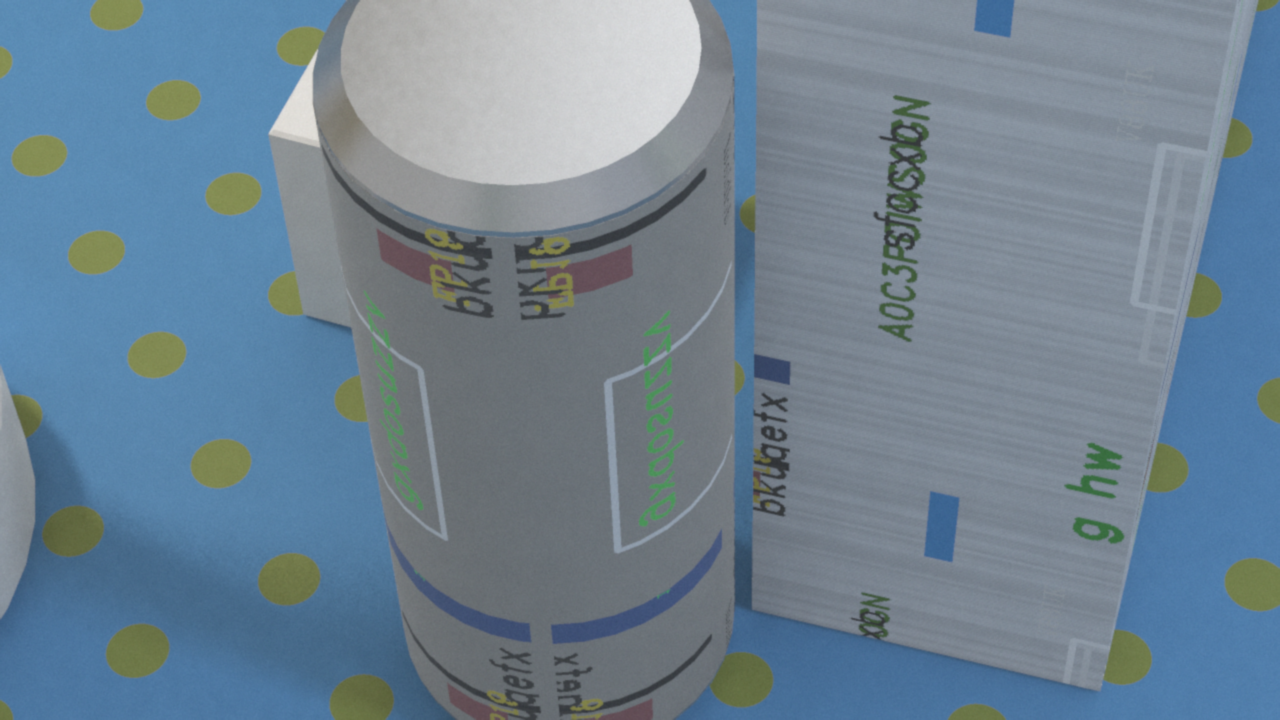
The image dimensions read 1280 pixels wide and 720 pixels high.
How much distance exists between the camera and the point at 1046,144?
35.3cm

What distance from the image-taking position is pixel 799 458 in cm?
42.2

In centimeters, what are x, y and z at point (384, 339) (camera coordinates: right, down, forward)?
(-3.3, -0.3, 37.0)

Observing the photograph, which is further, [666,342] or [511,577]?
[511,577]

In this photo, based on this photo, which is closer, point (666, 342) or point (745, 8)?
point (666, 342)

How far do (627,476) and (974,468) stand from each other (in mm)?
57

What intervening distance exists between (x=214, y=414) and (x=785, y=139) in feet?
0.51

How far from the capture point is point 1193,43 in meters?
0.33

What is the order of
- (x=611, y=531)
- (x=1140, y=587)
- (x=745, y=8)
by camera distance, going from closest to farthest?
(x=611, y=531), (x=1140, y=587), (x=745, y=8)

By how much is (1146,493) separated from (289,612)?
0.14 meters

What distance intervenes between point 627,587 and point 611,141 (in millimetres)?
86

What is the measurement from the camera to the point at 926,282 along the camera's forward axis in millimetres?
381

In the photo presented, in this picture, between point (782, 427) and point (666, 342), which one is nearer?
point (666, 342)

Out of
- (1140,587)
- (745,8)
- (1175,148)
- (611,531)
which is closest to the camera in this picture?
(1175,148)

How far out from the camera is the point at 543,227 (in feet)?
1.11

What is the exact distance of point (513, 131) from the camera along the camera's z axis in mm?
344

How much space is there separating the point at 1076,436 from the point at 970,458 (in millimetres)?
18

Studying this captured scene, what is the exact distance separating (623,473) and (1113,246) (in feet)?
0.24

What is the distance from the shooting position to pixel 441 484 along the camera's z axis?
0.39m

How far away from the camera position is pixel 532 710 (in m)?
0.43

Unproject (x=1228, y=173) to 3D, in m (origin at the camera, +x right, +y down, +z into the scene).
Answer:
(0.107, -0.034, 0.514)

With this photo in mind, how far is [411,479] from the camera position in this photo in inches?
15.50

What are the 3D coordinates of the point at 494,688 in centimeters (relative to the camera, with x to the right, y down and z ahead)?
(-2.2, 5.0, 42.7)
